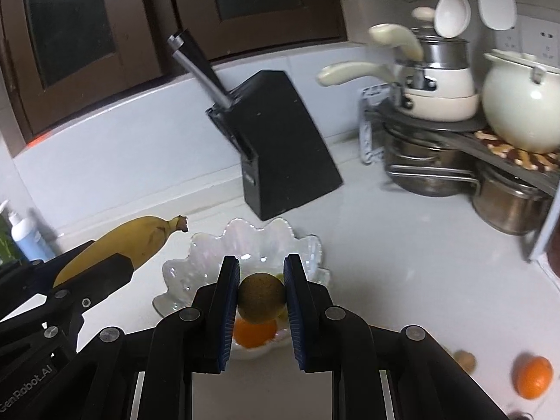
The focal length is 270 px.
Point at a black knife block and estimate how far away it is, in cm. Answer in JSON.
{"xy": [289, 167], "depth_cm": 41.9}
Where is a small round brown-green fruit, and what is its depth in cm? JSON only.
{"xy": [260, 292], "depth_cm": 10.3}
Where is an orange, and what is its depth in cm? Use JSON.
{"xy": [248, 335], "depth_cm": 23.4}
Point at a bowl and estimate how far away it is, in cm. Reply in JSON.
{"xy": [260, 249], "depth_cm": 34.9}
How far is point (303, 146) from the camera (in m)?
0.412
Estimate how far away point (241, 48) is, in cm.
47.4
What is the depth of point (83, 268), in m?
0.123
